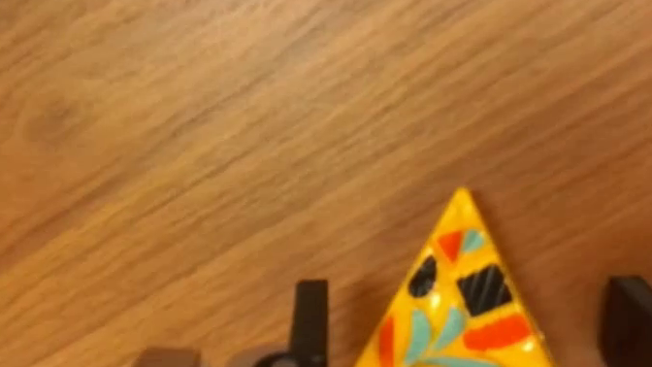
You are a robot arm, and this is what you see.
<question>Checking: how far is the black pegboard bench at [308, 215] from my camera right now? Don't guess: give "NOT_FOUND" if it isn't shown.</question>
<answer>NOT_FOUND</answer>
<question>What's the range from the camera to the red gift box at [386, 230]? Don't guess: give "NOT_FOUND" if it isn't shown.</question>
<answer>NOT_FOUND</answer>
